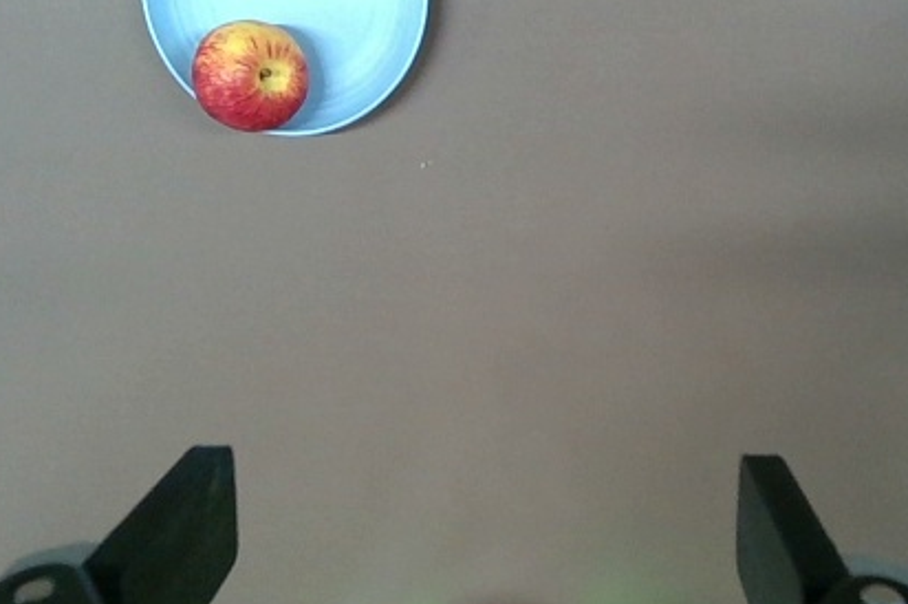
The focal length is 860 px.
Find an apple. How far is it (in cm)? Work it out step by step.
Position in the image: (250, 65)
Endpoints: (192, 76), (307, 76)
Apparent size = 307 − 192 = 115 px
Real size ≈ 7.3 cm
Depth = focal length × real size ÷ apparent size = 860 × 7.3 ÷ 115 = 54.6 cm
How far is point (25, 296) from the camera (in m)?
0.658
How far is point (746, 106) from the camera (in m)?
0.612
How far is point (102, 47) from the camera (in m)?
0.617
